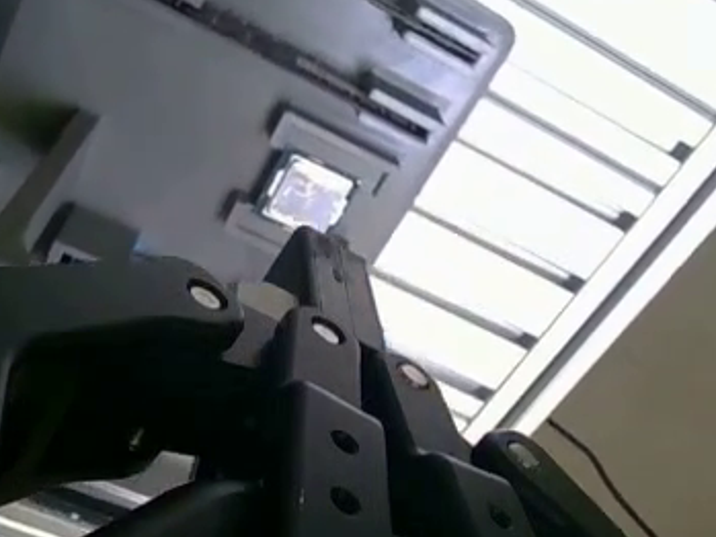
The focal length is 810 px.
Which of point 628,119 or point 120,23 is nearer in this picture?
point 120,23

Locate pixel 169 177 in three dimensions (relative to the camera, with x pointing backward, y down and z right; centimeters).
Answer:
(-36.4, -4.1, -8.6)

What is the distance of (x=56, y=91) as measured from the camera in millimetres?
342

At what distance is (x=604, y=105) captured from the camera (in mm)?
372

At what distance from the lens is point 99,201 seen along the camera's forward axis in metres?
0.368

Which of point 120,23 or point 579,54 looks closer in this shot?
point 120,23

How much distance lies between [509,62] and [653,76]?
64 millimetres

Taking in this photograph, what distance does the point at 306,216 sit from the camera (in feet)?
1.201

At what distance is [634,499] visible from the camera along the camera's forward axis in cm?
162.4

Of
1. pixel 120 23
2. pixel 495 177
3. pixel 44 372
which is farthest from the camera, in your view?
pixel 495 177

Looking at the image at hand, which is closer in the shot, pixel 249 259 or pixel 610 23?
pixel 610 23

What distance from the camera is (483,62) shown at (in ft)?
1.139

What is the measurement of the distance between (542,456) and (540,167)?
0.918 feet

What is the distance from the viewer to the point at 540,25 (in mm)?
352

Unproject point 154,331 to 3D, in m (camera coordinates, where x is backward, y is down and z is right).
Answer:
(-0.098, 0.008, -0.025)

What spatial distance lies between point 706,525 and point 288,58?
5.374 feet

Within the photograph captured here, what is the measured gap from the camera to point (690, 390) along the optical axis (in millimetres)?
1492

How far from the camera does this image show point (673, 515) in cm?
165.4

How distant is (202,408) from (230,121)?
26.0 cm

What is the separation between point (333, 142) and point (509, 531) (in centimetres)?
27.6

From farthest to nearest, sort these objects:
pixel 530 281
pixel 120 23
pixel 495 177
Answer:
1. pixel 530 281
2. pixel 495 177
3. pixel 120 23

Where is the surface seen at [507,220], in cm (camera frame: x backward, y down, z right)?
(-39.7, -2.3, 7.1)

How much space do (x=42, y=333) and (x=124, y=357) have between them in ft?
0.043
